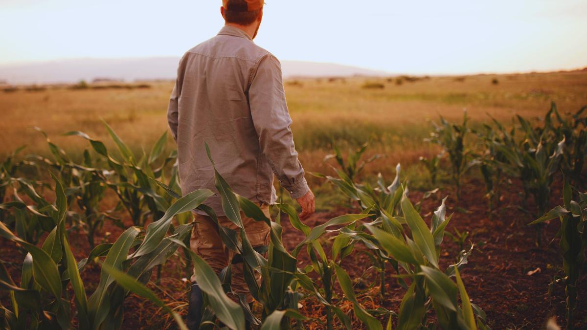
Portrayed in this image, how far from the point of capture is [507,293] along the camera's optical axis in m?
2.38

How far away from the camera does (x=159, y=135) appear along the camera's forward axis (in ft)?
22.7

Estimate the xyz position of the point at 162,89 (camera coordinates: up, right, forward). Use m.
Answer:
(4.70, -8.17, 23.64)

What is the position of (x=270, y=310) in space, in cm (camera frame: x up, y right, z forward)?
(-56, -9, 145)

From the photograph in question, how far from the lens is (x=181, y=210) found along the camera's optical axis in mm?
1352

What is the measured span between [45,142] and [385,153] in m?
5.98

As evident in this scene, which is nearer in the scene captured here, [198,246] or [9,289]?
[9,289]

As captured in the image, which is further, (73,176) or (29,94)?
(29,94)

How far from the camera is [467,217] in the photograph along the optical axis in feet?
11.9

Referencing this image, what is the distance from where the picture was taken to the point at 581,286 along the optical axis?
7.76ft

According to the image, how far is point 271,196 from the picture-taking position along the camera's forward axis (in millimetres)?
1913

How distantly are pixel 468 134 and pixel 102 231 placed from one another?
221 inches

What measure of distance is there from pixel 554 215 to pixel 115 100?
15119mm

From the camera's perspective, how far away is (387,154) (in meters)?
5.72

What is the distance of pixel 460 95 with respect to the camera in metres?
7.75

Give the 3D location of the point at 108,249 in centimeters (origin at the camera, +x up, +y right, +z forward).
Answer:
(-33, -73, 149)

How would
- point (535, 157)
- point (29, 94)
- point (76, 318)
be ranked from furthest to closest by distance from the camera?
point (29, 94) > point (535, 157) > point (76, 318)

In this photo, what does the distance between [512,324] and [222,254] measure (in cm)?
161

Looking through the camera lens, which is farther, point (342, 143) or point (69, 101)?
point (69, 101)

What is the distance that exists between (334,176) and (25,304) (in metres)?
4.13

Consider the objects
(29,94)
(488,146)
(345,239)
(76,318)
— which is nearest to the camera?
(345,239)

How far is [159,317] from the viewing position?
7.57 ft

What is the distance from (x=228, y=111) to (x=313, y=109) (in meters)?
8.74
